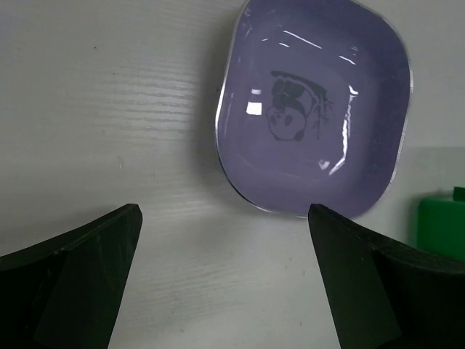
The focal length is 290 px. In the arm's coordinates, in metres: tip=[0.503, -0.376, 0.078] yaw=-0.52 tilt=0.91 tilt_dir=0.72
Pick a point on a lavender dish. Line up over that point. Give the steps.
Lavender dish: pixel (318, 83)
Going straight down, the gripper lands at: (200, 199)
Error right in the picture ≈ 0.090 m
Error up in the picture ≈ 0.084 m
Picture right, in the arm's axes = (cos(yaw), sin(yaw)) = (cos(-0.52), sin(-0.52)) = (0.868, -0.497)
Picture up, in the arm's axes = (-sin(yaw), cos(yaw)) = (0.497, 0.868)
Move = error right × picture right + error up × picture up = 0.090 × (0.868, -0.497) + 0.084 × (0.497, 0.868) = (0.120, 0.028) m
New position = tip + move = (0.503, -0.376) + (0.120, 0.028) = (0.623, -0.348) m
Length of the move = √(0.120² + 0.028²) = 0.123 m
Lined up before the move (within 0.02 m)? 0.123 ≥ 0.02, so no
